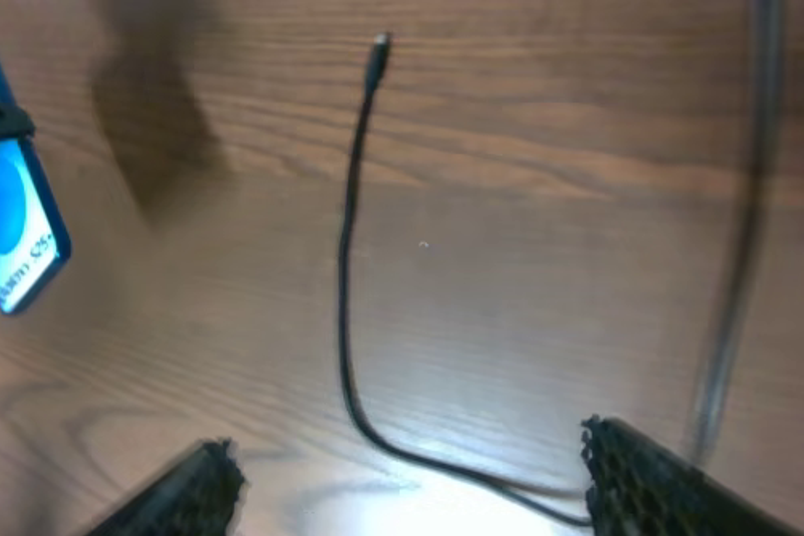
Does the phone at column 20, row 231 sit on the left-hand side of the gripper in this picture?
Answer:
yes
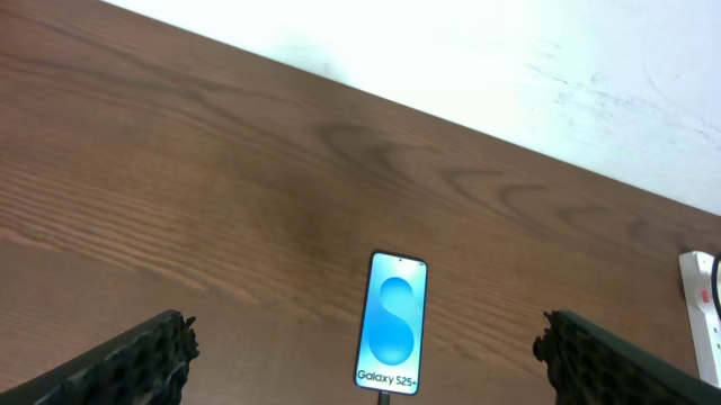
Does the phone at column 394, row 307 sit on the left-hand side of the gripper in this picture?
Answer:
no
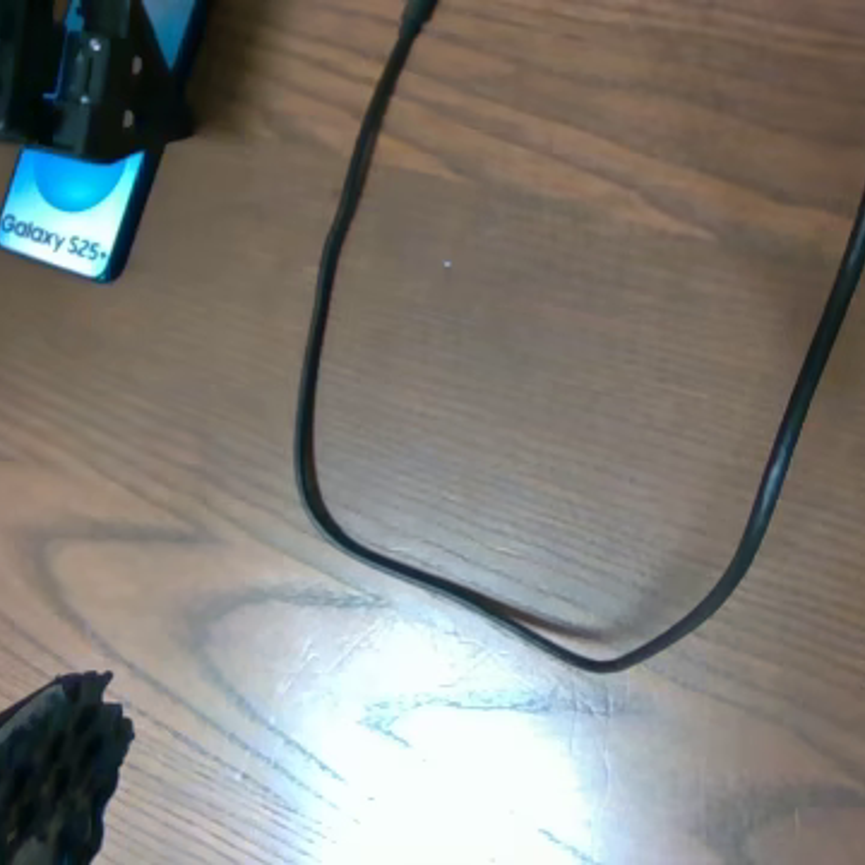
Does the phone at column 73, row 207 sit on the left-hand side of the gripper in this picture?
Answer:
yes
